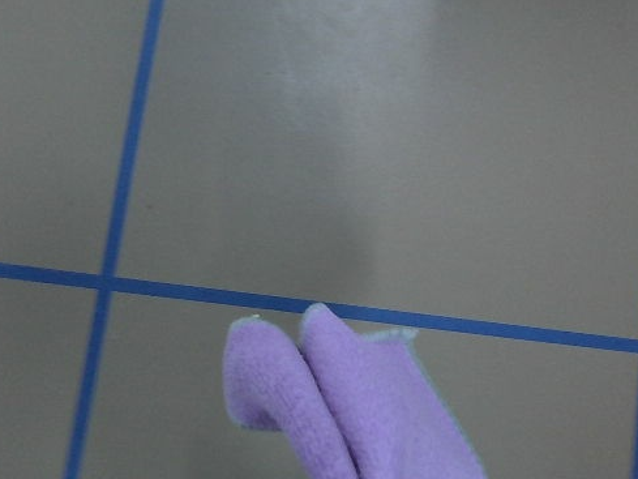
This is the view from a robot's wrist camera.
What's the distance between the point at (121, 273) and the point at (493, 234) (millimetres)? Roughly is fine.
Answer:
269
From the camera, how far is the point at (121, 273) (millimetres)? Roughly is fine.
Answer:
421
For the log: distance between the point at (491, 231) and the point at (192, 321) (millimetres)? Roughly is fine.
Answer:
226
From this vantage point, how far off is the point at (493, 234) (millimetres)? Roughly is fine.
Answer:
446
Now find how far the point at (487, 51) is from the point at (238, 303). (in millimetres) Roughly is fine.
Answer:
265
